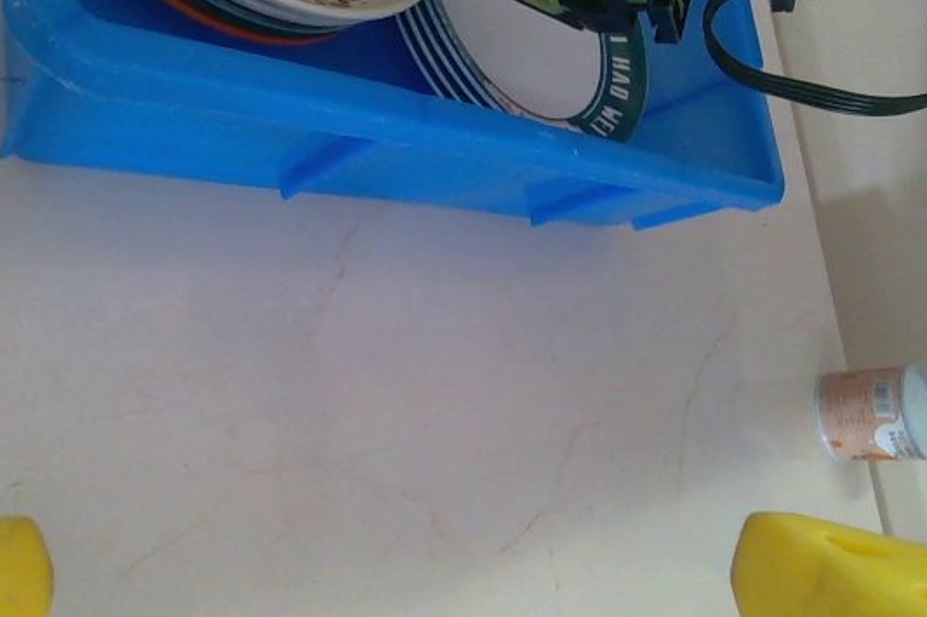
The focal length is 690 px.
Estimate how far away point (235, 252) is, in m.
0.26
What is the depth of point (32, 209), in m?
0.22
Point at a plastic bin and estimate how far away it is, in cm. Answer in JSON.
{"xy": [120, 84], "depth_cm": 14.9}
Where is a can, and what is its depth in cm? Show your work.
Location: (873, 411)
Endpoints: (874, 371), (874, 459)
Apparent size = 459 - 371 = 88 px
True size ≈ 7.0 cm
Depth = focal length * true size / apparent size = 690 * 7.0 / 88 = 54.9 cm
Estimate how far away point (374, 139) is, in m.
0.20
